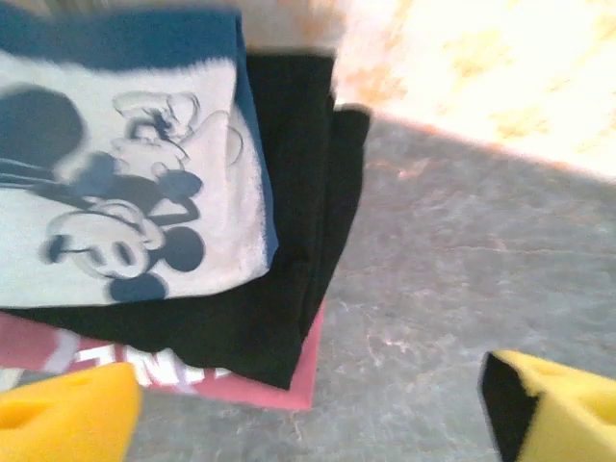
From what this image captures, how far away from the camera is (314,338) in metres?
0.26

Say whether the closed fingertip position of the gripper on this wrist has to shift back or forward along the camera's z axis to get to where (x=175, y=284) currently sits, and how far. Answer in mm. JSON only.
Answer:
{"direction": "forward", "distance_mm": 109}

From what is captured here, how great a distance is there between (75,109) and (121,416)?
8.03 inches

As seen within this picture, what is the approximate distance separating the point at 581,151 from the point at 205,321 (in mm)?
391

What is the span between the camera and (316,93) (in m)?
0.25

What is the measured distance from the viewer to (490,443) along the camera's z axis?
0.996ft

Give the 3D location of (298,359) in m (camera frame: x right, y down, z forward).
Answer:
(-0.003, 0.083, 0.247)

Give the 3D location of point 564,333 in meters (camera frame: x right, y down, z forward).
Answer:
(0.234, 0.091, 0.335)

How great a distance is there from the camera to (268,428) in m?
0.30

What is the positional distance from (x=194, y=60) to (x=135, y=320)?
16.4cm

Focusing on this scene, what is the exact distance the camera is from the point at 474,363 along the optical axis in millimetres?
323

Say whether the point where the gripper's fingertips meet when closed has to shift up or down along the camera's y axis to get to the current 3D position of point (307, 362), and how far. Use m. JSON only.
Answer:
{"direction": "down", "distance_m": 0.052}

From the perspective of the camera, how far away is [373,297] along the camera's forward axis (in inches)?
13.22

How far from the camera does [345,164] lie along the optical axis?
0.25 meters

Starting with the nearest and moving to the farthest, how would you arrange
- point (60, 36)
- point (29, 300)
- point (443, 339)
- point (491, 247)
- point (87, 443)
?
point (87, 443) < point (29, 300) < point (60, 36) < point (443, 339) < point (491, 247)

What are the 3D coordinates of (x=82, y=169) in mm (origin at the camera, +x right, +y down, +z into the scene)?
(-123, -34, 208)

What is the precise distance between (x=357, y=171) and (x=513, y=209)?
204 mm

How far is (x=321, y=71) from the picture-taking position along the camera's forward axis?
10.04 inches

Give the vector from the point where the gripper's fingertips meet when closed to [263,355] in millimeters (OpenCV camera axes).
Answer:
(-24, 34, 118)

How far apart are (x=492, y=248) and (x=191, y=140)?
0.29 m

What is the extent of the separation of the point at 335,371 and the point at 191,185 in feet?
0.64

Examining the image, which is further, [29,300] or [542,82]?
[542,82]

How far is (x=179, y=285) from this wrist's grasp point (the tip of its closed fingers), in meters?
0.13

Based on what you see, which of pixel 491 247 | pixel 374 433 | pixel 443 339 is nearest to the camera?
pixel 374 433

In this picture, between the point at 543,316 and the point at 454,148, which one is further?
the point at 454,148

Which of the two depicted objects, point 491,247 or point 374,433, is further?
point 491,247

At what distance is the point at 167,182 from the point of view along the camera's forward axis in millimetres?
214
